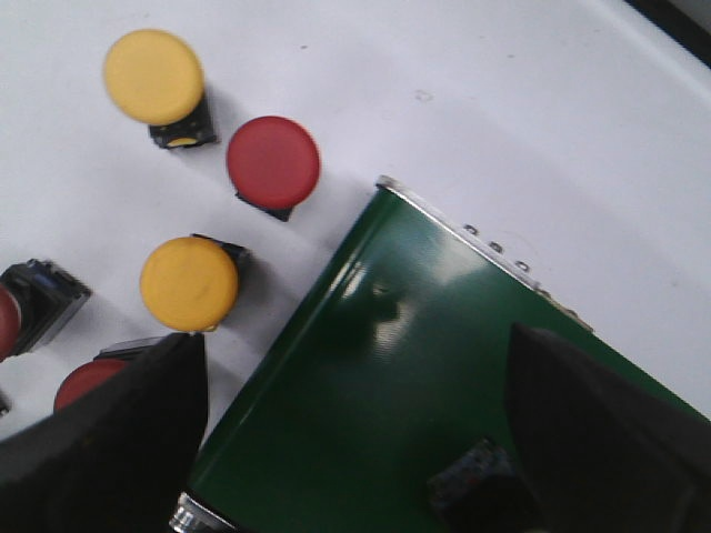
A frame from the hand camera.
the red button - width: 0.039 m
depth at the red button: 0.222 m
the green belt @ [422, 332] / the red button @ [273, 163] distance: 0.094 m
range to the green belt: 0.232 m
